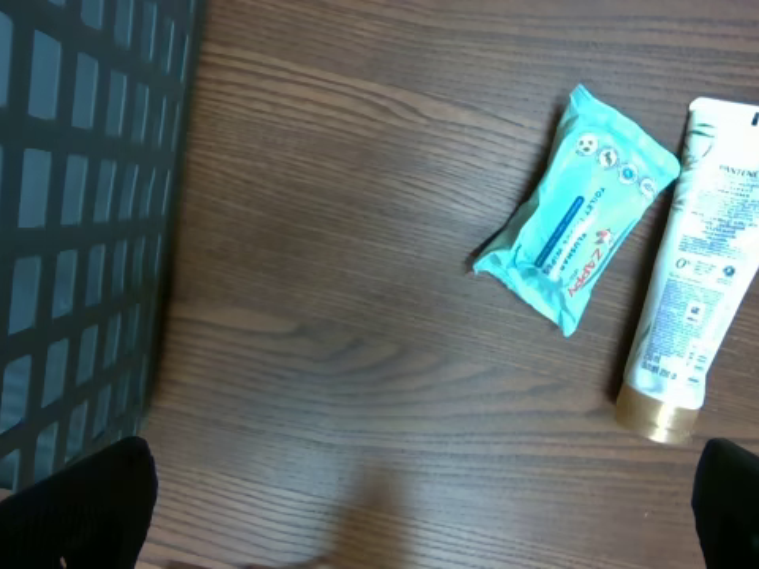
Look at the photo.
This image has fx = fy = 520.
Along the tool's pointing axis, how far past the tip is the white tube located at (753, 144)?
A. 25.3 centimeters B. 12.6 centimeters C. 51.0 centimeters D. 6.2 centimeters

A.

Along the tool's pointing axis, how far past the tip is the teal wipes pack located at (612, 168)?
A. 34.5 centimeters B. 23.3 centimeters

B.

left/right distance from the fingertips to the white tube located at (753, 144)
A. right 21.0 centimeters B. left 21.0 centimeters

A.

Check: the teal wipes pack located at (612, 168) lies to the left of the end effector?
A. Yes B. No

B.

